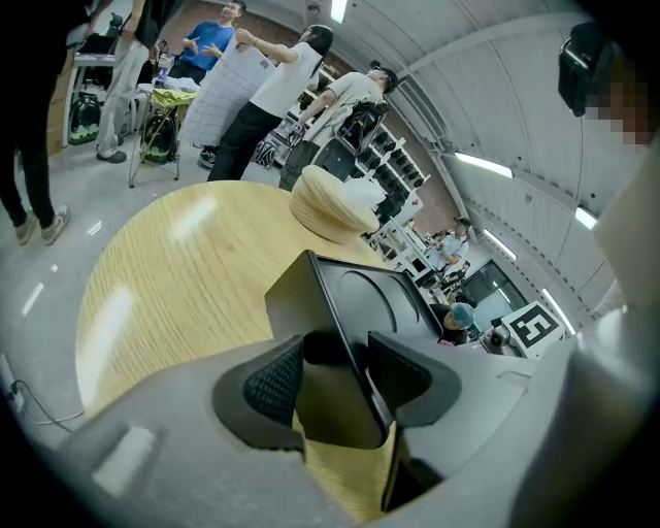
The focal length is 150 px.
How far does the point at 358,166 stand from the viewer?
9.612ft

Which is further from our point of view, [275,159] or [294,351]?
[275,159]

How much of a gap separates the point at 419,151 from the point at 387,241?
3.06 m

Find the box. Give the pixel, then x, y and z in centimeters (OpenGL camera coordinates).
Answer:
(370, 299), at (3.2, -3.0, -12.8)

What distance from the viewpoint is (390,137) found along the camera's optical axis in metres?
2.52

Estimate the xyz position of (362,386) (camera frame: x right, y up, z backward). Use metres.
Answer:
(0.017, -0.071, -0.076)

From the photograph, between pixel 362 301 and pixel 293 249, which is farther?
pixel 293 249

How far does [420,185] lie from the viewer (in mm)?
3223

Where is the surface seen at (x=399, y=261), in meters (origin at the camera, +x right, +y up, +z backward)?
(0.826, 0.027, -1.844)

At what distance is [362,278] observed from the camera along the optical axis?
0.14 metres

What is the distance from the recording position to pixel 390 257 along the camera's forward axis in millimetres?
2134

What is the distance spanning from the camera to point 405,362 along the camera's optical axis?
0.213 ft

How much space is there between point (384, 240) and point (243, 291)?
2.44 m

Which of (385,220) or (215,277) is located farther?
(385,220)

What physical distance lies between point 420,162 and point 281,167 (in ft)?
11.44

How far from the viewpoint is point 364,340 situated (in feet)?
0.33

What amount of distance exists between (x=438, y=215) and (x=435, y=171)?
1501 millimetres

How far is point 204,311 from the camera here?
0.375 ft
